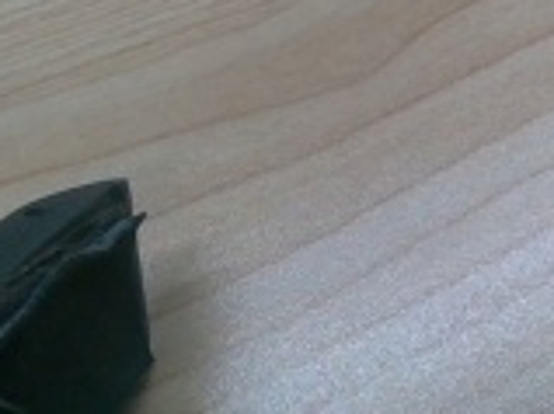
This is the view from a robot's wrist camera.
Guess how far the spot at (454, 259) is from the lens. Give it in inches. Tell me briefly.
3.9 in, roughly.

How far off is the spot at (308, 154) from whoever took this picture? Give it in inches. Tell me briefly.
About 4.4 in.

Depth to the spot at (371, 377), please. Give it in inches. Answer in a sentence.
The depth is 3.8 in.

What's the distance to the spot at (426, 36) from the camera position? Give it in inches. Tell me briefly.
Somewhere near 4.5 in.

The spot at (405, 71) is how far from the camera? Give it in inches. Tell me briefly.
Maybe 4.4 in.

